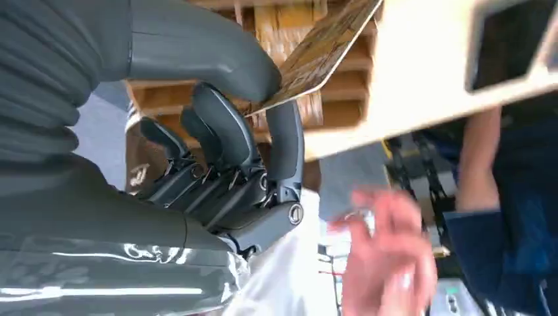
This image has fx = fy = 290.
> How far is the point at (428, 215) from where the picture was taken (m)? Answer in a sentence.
The range from the camera to the point at (428, 215) is 2.203 m.
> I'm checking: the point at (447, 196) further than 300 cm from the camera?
nope
